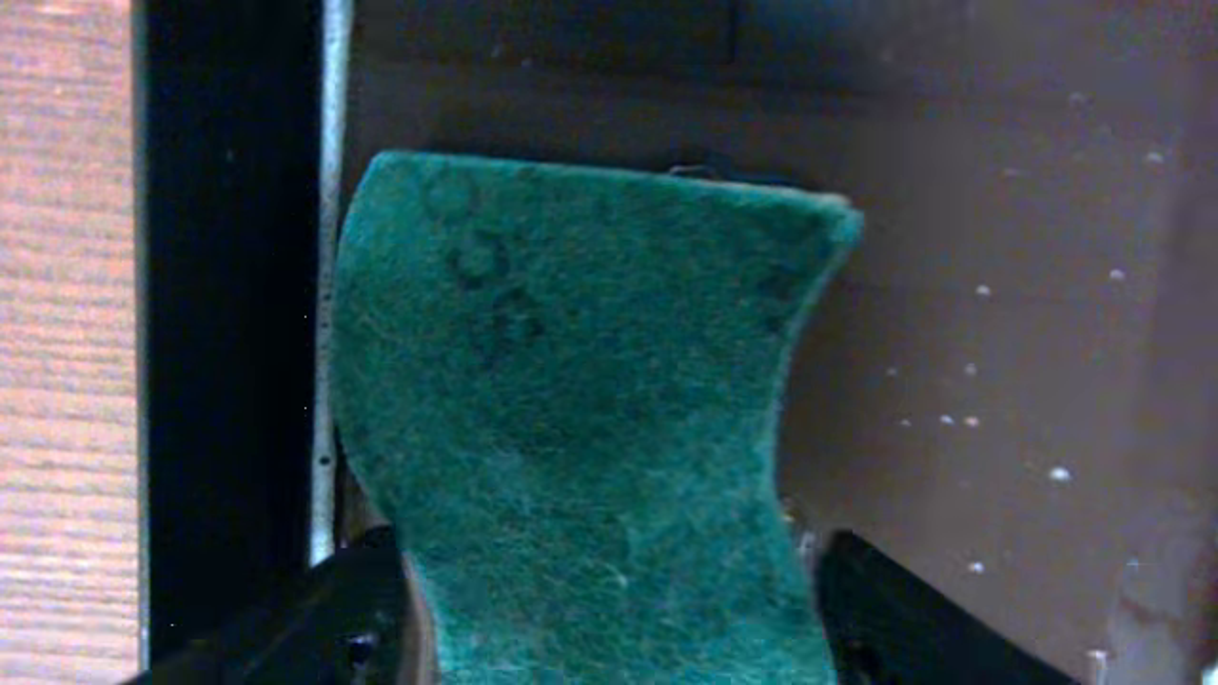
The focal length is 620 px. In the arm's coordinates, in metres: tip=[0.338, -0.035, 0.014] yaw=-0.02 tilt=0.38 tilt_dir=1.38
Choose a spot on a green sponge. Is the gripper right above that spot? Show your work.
Green sponge: at (569, 419)
Spot straight below the gripper: (607, 562)
Error right in the image: about -0.006 m
Error up in the image: about 0.024 m
Image right, in the arm's axes = (cos(yaw), sin(yaw)) = (cos(-0.02), sin(-0.02)) = (1.000, -0.020)
Image up, in the arm's axes = (-sin(yaw), cos(yaw)) = (0.020, 1.000)
Move = error right * image right + error up * image up = -0.006 * (1.000, -0.020) + 0.024 * (0.020, 1.000) = (-0.006, 0.024) m
Target = tip + move = (0.338, -0.035) + (-0.006, 0.024) = (0.332, -0.011) m
Distance to move = sqrt((-0.006)^2 + 0.024^2) = 0.025 m
Lined up (within 0.02 m)? 0.025 >= 0.02, so no
